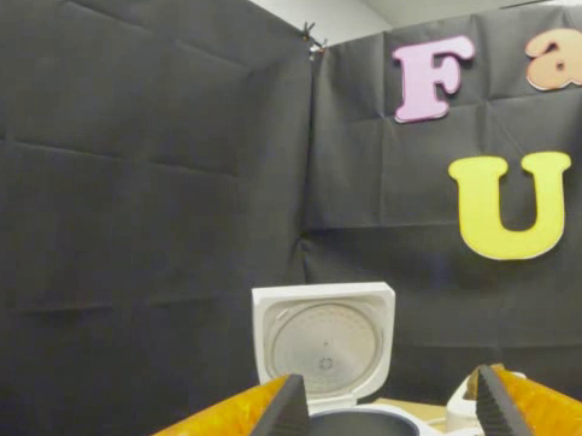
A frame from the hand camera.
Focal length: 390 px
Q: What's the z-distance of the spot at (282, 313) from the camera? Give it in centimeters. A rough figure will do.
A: 63
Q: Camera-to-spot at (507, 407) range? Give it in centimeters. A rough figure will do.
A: 10
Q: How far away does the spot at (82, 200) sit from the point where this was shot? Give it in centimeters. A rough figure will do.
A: 89
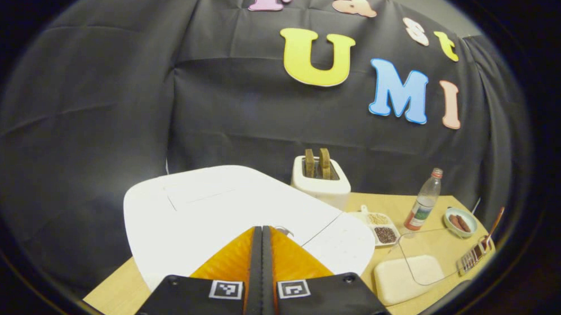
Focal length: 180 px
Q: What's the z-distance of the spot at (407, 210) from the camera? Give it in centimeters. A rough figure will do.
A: 56
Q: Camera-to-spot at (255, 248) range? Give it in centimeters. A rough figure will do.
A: 11
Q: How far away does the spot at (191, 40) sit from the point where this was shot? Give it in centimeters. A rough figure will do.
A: 71
